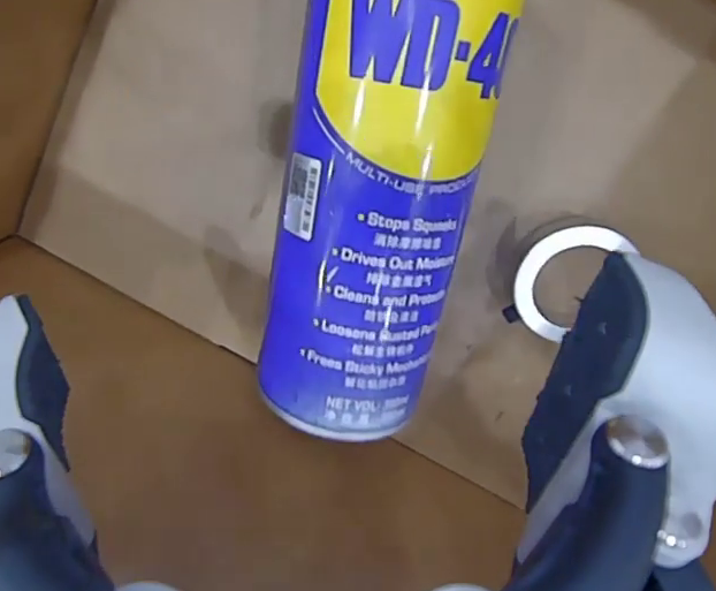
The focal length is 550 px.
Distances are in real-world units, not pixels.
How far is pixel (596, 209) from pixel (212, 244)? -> approx. 16.1cm
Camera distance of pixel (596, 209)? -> approx. 22.1cm
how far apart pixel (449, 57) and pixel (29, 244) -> approx. 20.0cm
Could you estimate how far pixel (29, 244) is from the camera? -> approx. 23.6cm
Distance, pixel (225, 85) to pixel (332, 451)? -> approx. 15.7cm
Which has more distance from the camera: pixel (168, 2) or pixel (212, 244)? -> pixel (212, 244)
